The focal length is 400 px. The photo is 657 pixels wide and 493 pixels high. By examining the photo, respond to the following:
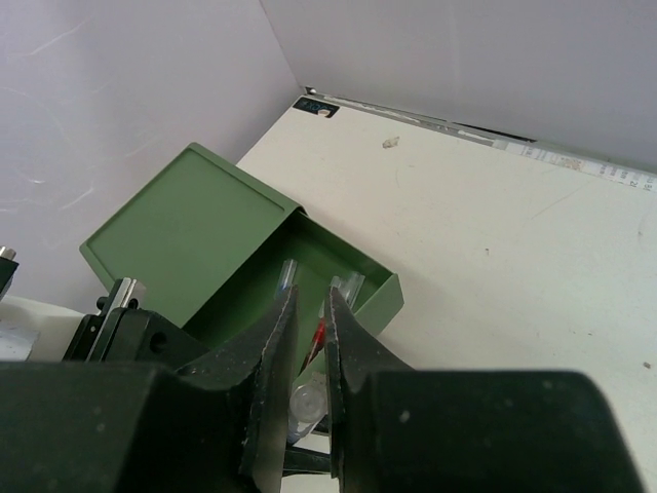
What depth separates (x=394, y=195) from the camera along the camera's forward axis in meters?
0.61

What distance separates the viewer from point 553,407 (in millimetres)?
32

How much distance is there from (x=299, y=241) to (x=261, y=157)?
38.7 cm

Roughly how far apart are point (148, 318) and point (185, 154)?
35.7cm

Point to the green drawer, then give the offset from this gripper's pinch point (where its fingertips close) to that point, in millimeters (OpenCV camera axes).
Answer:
[375,298], offset (42, 19, 162)

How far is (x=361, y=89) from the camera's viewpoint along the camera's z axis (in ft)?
2.53

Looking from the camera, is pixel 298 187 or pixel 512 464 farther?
pixel 298 187

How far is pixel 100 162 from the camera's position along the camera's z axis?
25.64 inches

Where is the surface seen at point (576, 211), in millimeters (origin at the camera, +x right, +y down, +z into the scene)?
(314, -53, 505)

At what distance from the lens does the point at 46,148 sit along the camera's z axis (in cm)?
58.8

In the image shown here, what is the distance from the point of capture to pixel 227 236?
0.37m

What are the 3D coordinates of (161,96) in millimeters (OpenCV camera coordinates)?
(-285, -267, 680)

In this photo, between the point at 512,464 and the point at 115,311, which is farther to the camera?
the point at 115,311

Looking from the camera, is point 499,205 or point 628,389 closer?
point 628,389

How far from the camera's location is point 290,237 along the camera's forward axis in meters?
0.42

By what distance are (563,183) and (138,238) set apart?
528 millimetres

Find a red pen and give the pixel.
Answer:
(320, 334)

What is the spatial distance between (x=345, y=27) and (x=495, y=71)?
260 millimetres

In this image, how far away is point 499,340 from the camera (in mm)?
457
